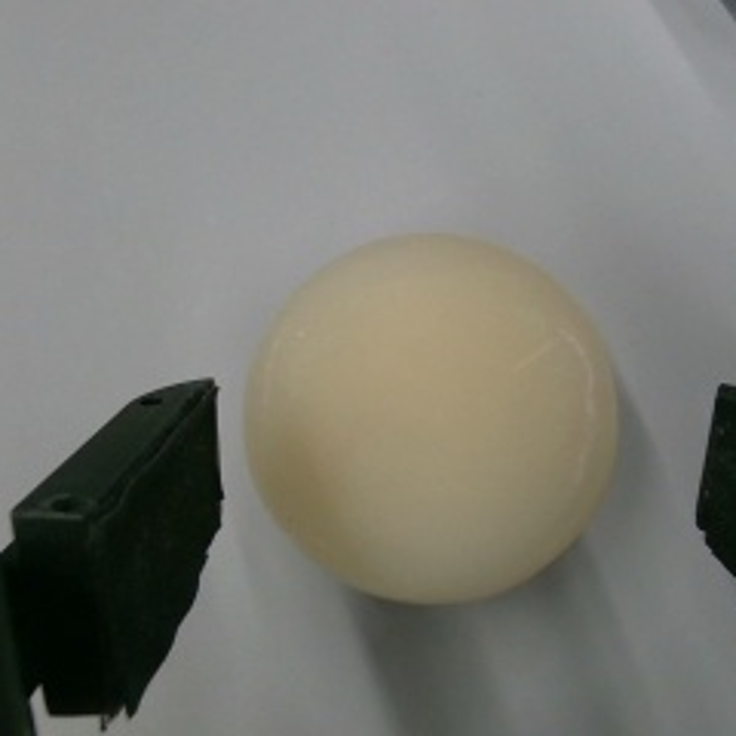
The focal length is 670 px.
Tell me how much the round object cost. I can't tell its price from a photo.
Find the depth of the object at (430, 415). The depth is 111 mm.
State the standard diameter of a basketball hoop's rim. A standard basketball rim is 18 inches, or about 46 centimetres, across on the inside.
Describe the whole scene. A smooth, round, cream-coloured object sits on a plain pale grey surface. The dark jaws of a gripper are visible at the left and right edges, on either side of it. Soft shadows fall on the surface around the round object.
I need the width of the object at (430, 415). 65 mm wide.
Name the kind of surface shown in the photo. A plain, light grey surface.
